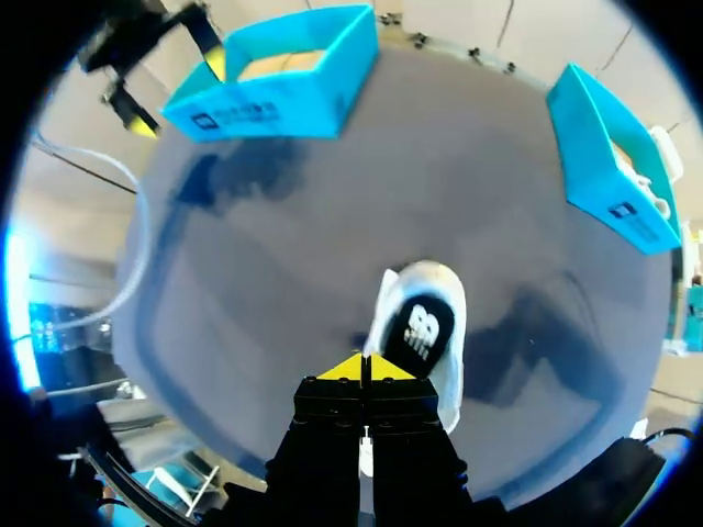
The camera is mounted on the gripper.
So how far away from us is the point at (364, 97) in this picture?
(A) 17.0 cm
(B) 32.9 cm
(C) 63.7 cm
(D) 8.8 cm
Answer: B
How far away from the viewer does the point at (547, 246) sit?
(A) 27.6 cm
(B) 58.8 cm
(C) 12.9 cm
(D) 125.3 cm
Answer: A
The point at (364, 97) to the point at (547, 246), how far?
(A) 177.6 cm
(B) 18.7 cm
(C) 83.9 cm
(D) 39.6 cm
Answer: D
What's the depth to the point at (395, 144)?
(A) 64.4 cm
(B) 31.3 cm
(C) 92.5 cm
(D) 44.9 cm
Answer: B
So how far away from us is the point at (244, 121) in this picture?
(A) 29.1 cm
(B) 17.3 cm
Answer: A
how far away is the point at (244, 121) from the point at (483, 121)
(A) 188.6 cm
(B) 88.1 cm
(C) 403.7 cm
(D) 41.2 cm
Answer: D
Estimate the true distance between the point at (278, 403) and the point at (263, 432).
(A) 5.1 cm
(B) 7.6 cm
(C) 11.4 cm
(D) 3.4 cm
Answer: B
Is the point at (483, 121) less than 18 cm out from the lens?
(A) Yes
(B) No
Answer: B
